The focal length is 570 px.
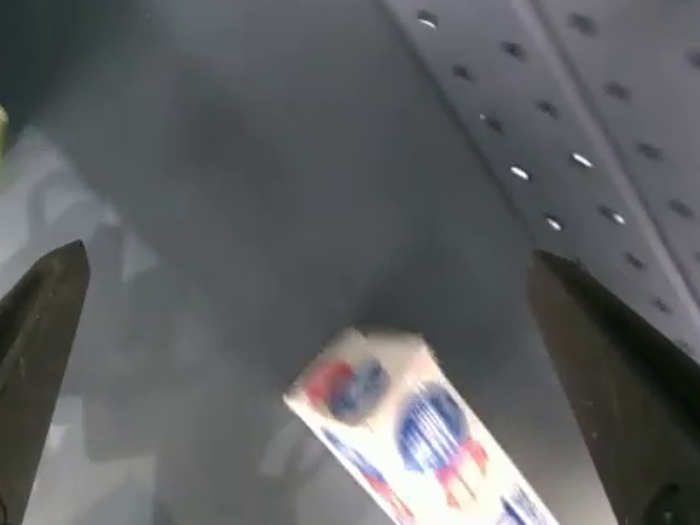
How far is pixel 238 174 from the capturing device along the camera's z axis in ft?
0.630

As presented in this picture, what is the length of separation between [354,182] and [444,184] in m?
0.045

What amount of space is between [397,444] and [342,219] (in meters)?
0.086

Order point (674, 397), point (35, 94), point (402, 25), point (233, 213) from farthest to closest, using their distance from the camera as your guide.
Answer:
1. point (402, 25)
2. point (233, 213)
3. point (35, 94)
4. point (674, 397)

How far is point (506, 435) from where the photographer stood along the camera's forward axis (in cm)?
25.6

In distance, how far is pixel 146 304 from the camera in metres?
0.172

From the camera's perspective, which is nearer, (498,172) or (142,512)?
(142,512)

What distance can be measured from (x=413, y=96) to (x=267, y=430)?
0.468 feet

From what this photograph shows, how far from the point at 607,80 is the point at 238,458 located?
17.5 cm

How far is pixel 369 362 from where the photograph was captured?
0.183 metres

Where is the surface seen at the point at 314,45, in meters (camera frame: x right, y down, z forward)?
(-0.014, -0.079, 0.211)

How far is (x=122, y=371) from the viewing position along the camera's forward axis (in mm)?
168

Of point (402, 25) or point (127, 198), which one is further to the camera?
point (402, 25)

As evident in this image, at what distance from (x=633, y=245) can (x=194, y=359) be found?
0.177m

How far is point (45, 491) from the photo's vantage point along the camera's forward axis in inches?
6.09

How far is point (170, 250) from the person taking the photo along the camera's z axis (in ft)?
0.582

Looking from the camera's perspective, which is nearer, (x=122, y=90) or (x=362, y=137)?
(x=122, y=90)

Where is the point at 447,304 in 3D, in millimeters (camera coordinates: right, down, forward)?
(39, 17, 242)

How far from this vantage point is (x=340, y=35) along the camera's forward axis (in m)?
0.218

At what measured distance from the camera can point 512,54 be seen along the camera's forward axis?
215mm

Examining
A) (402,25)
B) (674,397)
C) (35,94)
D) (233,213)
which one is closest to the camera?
(674,397)

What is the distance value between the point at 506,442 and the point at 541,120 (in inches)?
5.31

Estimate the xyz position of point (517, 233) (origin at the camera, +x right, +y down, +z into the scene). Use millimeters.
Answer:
(73, -13, 267)
